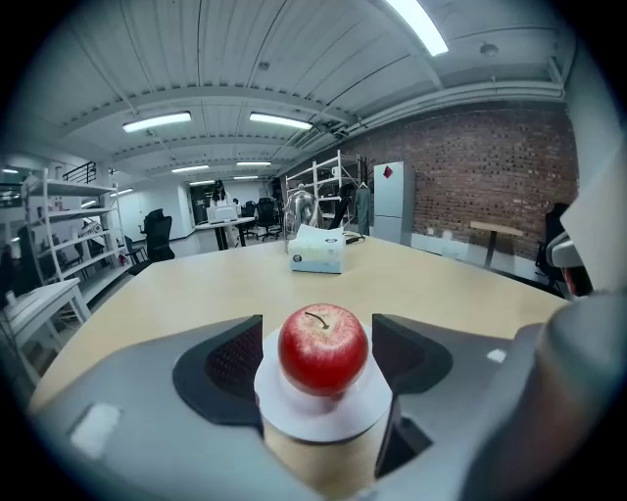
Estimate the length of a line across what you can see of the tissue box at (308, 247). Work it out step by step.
Actual size ~ 13.7 cm
Edges: (288, 246), (344, 251)
Size in the image = sqrt((344 - 288)**2 + (251 - 246)**2) = 56 px
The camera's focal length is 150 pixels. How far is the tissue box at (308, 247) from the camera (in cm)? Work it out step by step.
Depth = focal length * actual size / size in the image = 150 * 13.7 / 56 = 36.7 cm
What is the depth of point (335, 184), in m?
3.700
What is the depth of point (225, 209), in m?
2.025
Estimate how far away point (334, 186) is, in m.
3.728
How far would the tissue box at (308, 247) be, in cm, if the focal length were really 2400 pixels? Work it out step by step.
Depth = focal length * actual size / size in the image = 2400 * 13.7 / 56 = 587.1 cm
